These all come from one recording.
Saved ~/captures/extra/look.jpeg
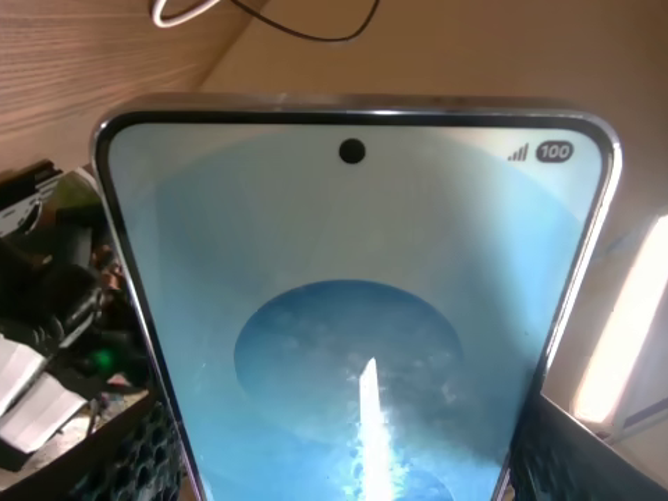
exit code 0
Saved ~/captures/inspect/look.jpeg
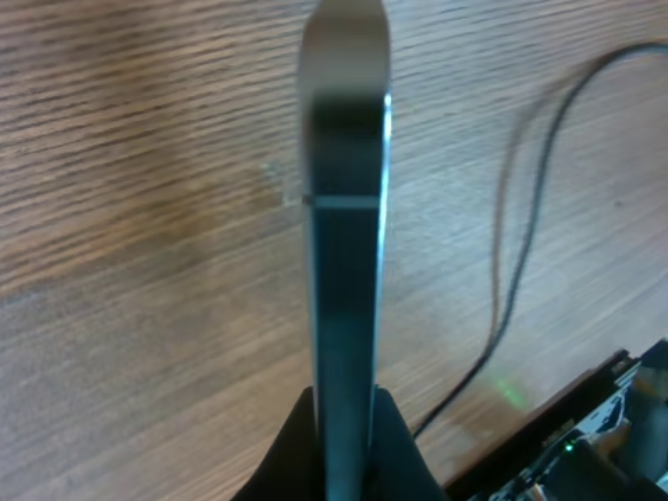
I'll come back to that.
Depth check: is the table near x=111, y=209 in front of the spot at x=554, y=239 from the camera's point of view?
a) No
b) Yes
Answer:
b
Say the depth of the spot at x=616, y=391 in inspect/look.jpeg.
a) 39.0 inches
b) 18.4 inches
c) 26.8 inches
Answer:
b
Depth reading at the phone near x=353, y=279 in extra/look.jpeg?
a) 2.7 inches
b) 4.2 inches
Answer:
a
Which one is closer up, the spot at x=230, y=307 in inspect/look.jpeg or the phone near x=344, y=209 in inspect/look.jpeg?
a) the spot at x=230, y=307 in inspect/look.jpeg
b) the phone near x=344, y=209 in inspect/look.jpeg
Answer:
b
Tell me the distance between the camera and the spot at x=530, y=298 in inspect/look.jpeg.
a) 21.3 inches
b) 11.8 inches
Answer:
b
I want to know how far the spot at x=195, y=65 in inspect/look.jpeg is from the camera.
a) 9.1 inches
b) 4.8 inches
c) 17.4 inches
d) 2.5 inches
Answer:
b
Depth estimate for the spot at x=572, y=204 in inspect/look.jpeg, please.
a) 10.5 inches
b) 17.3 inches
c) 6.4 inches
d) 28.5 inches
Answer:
a
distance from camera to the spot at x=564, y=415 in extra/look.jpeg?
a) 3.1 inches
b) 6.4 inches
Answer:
a
